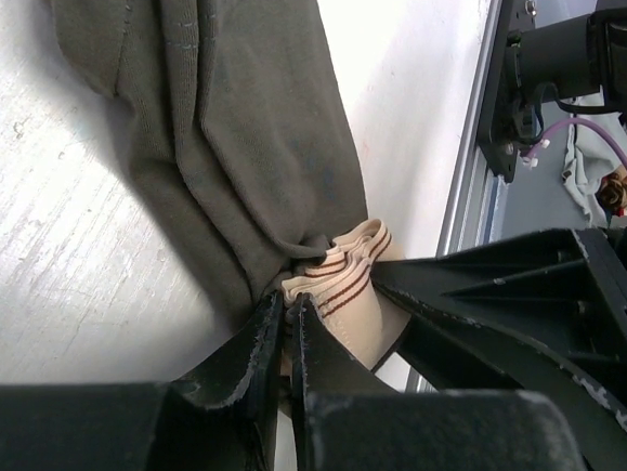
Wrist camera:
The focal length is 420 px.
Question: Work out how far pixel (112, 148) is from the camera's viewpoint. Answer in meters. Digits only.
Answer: 0.113

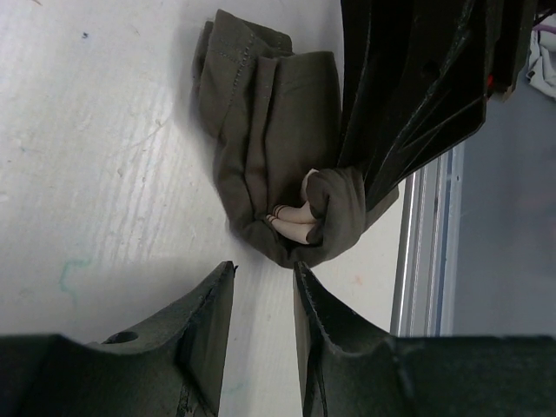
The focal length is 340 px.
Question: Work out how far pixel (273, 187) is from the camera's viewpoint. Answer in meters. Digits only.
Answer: 0.179

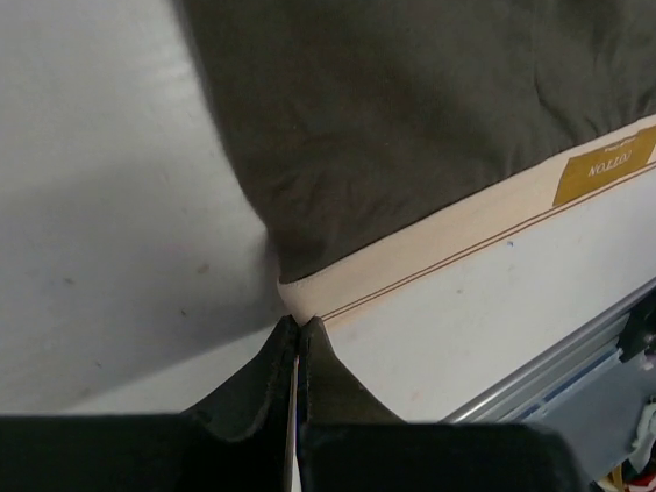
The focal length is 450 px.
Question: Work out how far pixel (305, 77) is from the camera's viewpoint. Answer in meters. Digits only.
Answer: 0.114

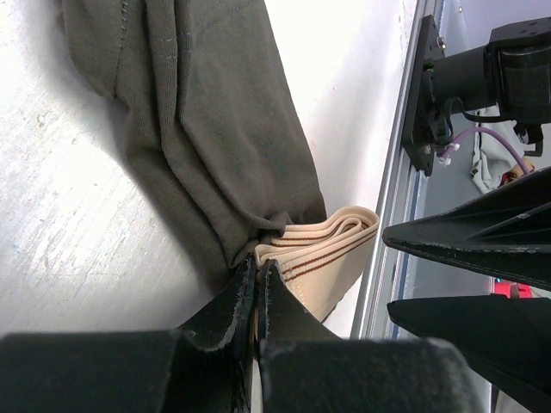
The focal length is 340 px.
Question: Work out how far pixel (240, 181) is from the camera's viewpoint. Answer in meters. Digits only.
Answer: 0.137

